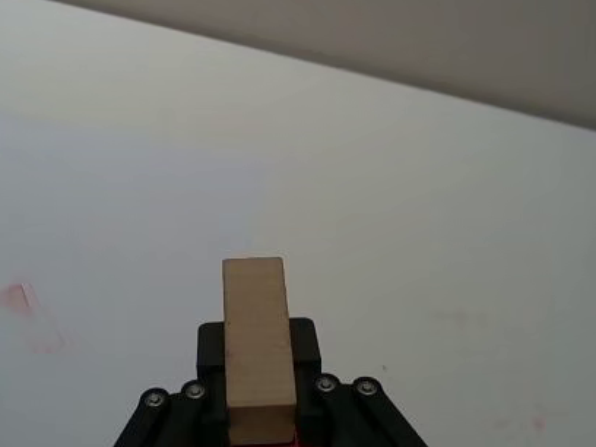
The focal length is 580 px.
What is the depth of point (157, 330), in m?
0.237
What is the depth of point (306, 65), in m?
0.391
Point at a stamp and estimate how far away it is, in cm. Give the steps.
Position in the image: (256, 323)
Edge pixels: (225, 355), (292, 351)
Size in pixels = √((292 - 225)² + (355 - 351)²) = 67 px
Real size ≈ 1.8 cm
Depth = focal length · real size / size in pixels = 580 · 1.8 / 67 = 15.6 cm
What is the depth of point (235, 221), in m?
0.284
